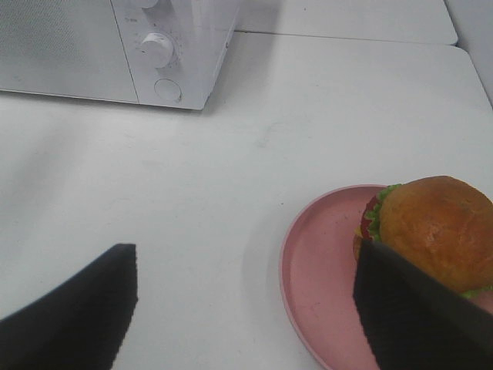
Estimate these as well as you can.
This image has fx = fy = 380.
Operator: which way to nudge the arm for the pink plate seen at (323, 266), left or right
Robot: right
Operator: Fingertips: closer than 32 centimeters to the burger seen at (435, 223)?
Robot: yes
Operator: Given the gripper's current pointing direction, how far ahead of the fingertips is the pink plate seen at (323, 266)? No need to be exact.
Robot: approximately 22 centimeters
